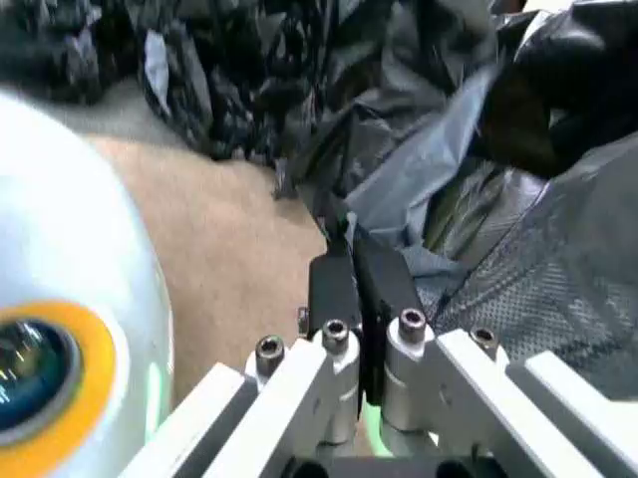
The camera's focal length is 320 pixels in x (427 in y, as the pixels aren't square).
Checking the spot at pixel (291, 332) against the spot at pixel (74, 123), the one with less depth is the spot at pixel (291, 332).
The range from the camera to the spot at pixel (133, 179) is sixty-five centimetres.
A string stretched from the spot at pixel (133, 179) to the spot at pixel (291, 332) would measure forty centimetres.
